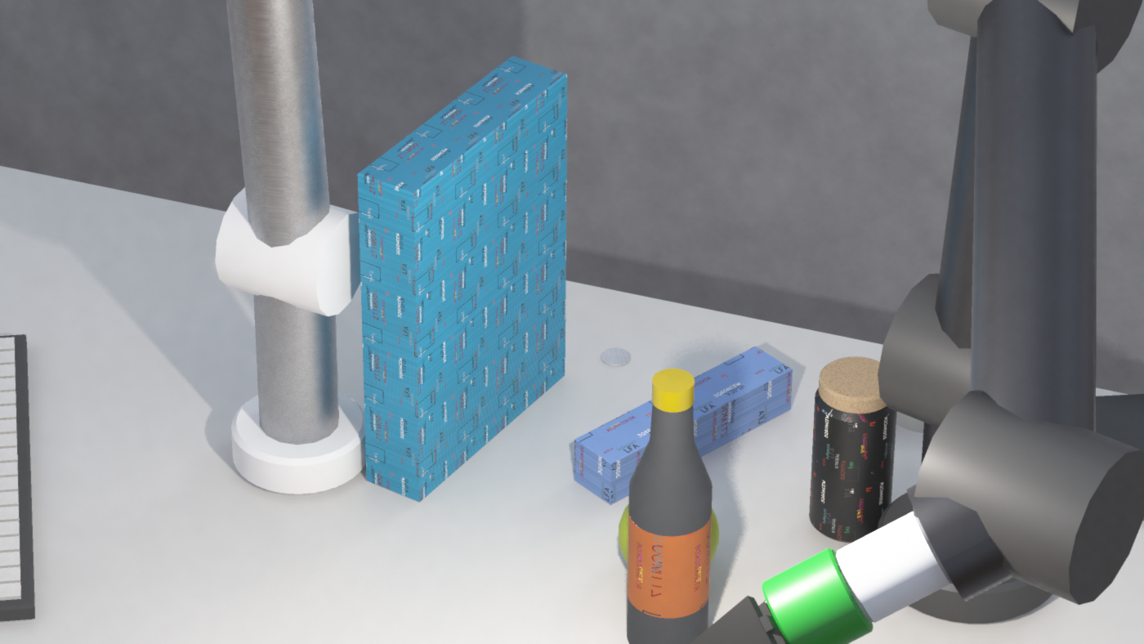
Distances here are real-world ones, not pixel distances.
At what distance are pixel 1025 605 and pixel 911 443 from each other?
0.756 feet

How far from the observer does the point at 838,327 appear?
3.76 m

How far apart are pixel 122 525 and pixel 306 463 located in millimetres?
148

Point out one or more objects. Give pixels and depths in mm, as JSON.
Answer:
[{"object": "coin", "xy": [615, 357], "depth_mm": 3292}]

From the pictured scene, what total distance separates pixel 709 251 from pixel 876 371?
73.1 cm

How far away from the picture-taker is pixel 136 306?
3352 mm

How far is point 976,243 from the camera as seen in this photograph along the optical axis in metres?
2.71

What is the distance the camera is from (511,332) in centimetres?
317.2

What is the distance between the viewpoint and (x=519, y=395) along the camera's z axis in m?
3.22

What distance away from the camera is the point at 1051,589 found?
2.60 metres

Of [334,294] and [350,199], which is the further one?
[350,199]

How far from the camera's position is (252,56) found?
9.595 feet

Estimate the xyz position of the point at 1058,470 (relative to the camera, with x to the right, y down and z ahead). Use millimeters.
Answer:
(309, 94, 2578)

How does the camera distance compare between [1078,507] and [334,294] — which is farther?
[334,294]

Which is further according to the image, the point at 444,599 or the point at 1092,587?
the point at 444,599

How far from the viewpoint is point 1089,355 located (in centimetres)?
265.6

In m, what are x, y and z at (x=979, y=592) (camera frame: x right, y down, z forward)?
(0.264, 0.175, 2.630)

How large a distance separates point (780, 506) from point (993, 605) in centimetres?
21.0
